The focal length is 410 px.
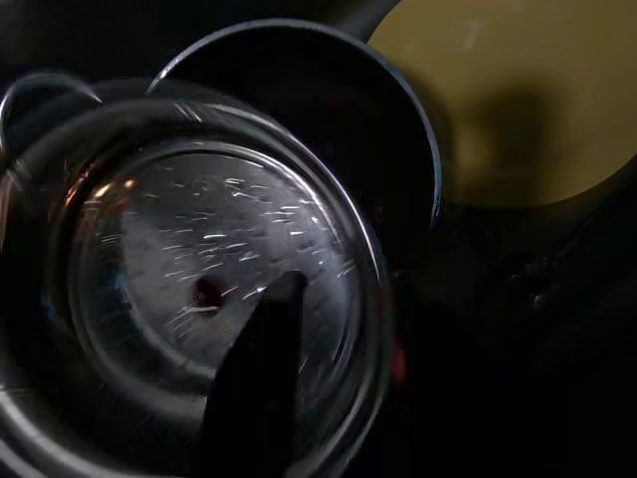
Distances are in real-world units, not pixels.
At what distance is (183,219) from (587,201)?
0.905 ft

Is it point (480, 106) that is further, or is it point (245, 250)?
point (480, 106)

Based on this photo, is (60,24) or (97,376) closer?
(97,376)

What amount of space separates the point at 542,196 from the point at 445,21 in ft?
0.550

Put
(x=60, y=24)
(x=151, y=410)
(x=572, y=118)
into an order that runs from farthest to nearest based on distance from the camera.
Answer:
(x=572, y=118)
(x=60, y=24)
(x=151, y=410)

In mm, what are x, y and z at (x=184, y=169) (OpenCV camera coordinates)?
(-53, -26, 159)

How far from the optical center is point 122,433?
0.487 feet

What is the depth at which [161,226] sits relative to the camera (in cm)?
16.4

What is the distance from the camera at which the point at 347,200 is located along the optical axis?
11.8 cm

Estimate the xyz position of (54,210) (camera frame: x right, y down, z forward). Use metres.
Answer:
(-0.104, -0.010, 0.158)

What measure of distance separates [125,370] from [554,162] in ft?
1.027

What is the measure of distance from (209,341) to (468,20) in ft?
1.074

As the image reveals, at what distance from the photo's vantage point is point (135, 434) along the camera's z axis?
0.487ft

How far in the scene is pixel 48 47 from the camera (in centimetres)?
25.6

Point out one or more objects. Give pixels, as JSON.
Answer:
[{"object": "glass lid", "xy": [200, 290]}]

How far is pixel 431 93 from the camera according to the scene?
33.2 centimetres

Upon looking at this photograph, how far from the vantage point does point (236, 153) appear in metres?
0.151

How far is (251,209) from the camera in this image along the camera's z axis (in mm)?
156
